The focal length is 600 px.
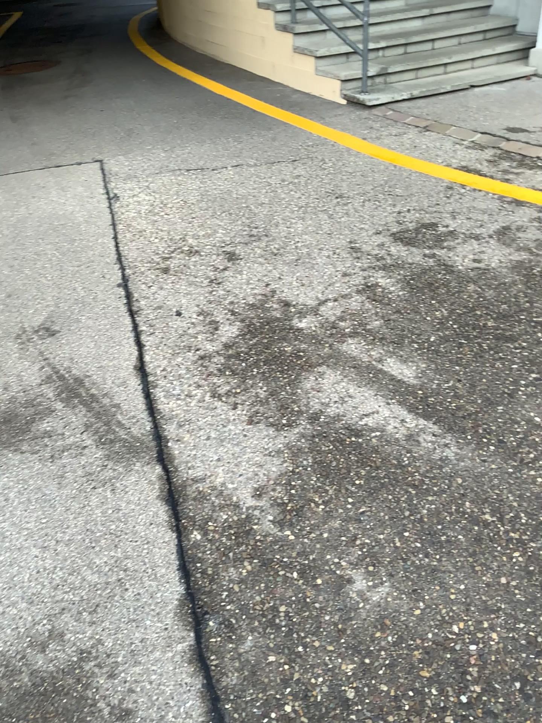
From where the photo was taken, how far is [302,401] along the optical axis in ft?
6.89

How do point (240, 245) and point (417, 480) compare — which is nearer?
point (417, 480)

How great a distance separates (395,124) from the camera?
14.7ft

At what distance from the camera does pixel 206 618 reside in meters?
1.49

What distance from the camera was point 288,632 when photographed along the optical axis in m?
1.45

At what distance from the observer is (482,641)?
1.40 meters

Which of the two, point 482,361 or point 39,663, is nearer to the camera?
point 39,663

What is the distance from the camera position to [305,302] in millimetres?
2598

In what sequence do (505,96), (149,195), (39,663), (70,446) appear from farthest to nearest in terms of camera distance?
(505,96)
(149,195)
(70,446)
(39,663)

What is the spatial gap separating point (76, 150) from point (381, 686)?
4095 mm

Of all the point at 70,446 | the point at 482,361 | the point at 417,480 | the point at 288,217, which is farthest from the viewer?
the point at 288,217

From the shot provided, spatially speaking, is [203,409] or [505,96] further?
[505,96]

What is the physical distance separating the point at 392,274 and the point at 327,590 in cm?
162

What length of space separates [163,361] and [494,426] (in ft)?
3.99

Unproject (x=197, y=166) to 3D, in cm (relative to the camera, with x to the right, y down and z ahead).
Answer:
(-48, -124, 396)

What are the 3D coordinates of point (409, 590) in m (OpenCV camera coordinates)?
(0.35, 0.60, 1.51)

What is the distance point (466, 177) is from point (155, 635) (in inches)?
122

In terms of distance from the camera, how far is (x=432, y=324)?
2.41 metres

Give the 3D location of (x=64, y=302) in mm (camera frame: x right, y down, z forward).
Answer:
(-932, -234, 2721)

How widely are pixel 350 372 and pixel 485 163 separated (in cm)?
226

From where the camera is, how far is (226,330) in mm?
2463

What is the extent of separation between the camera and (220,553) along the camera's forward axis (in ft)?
5.36

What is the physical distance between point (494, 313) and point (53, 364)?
5.84 feet
